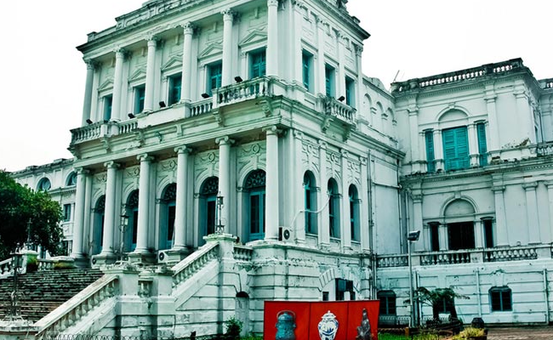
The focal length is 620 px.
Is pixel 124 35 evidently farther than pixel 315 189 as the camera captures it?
Yes

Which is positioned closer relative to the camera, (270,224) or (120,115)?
(270,224)

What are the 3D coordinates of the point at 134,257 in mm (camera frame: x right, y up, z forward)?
(-6810, -4191, 29958)

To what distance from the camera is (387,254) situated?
106 feet

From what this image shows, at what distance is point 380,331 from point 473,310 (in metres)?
7.19

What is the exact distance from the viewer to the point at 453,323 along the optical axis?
79.5 ft

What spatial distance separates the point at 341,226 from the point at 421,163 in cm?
977

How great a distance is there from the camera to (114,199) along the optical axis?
32.6m

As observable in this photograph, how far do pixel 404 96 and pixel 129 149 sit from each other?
17.3 metres

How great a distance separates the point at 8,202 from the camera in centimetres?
3866

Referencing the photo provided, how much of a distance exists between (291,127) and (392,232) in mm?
11361

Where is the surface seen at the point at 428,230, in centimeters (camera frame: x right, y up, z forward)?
(888, -356, 3631)

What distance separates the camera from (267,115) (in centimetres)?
2678

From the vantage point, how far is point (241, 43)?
30150mm

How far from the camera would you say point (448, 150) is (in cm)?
3727

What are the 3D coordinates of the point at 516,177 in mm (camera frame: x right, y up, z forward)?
(12957, -389, 33416)

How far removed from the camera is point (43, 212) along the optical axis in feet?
134

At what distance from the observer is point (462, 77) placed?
122ft

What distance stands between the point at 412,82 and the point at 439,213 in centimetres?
844

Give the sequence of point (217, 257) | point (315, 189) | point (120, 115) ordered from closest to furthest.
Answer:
point (217, 257)
point (315, 189)
point (120, 115)

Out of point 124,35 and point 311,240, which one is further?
point 124,35

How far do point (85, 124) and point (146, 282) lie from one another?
17196 millimetres

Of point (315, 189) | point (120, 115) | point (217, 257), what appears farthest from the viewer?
point (120, 115)
